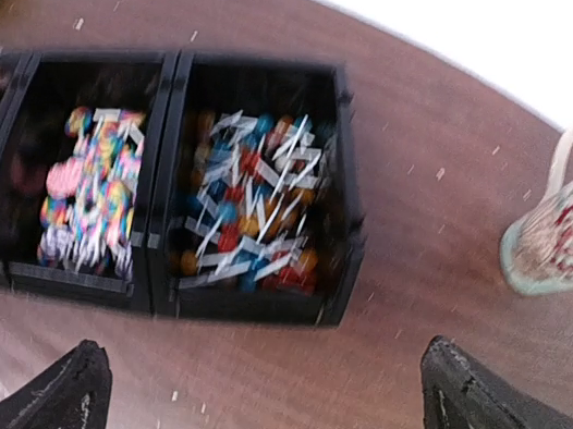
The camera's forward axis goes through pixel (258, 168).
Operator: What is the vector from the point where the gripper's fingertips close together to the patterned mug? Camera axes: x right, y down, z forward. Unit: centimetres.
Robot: 22.4, 0.5, 12.5
